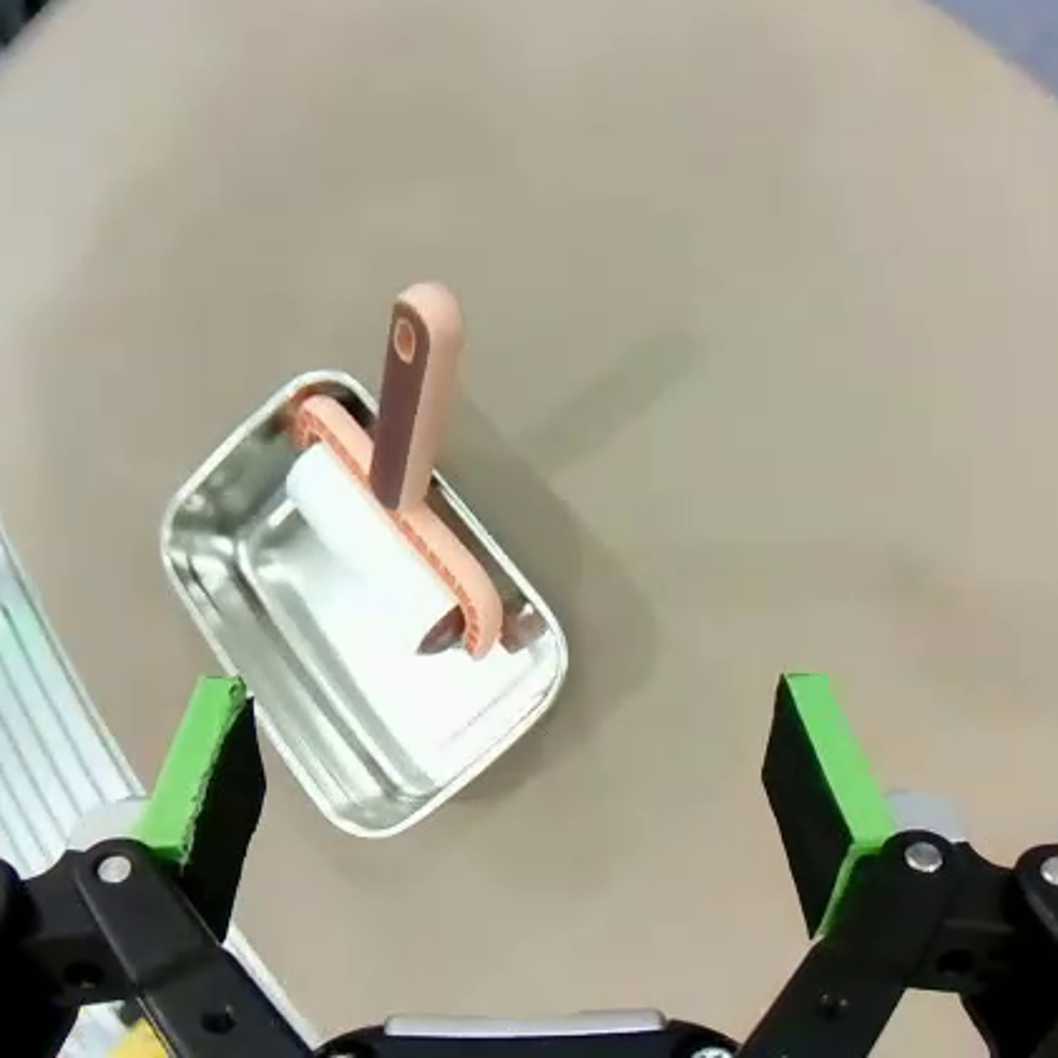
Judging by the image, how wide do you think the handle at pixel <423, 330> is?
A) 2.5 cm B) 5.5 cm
A
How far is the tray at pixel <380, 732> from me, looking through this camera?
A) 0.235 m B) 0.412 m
B
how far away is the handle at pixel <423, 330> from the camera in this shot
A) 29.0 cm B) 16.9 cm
A
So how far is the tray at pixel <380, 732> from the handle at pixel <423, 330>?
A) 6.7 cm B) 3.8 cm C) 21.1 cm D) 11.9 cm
C
